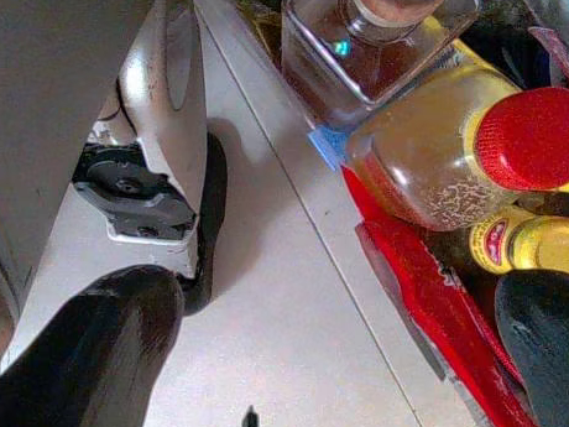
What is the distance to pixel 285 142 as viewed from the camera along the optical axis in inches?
23.90

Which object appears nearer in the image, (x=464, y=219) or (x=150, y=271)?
(x=150, y=271)

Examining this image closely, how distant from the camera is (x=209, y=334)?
0.636 m

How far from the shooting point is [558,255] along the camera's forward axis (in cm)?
23.6

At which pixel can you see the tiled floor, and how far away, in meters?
(281,334), 0.636 meters

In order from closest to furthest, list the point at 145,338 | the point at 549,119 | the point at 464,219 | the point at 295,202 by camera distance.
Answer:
the point at 145,338, the point at 549,119, the point at 464,219, the point at 295,202

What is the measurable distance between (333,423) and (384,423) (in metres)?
0.065

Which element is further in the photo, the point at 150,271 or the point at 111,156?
the point at 111,156

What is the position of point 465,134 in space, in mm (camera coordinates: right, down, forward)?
(73, -32, 209)

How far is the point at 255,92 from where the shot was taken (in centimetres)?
60.0

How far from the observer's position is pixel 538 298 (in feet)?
0.298

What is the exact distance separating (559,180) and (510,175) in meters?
0.016

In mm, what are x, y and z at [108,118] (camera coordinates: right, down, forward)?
(-84, -45, 237)

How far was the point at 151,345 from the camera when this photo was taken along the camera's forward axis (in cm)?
8.4

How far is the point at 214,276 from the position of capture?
624mm

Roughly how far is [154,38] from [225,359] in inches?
19.50

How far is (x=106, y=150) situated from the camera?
0.876 ft

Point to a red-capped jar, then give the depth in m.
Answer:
[465,155], 0.212 m

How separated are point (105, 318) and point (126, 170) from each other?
224 mm
